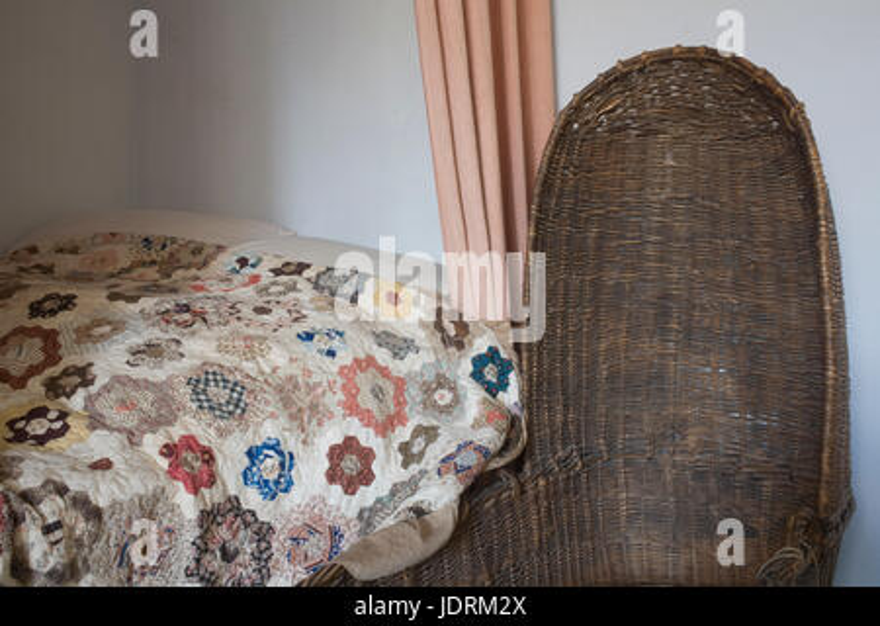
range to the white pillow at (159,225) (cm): 259
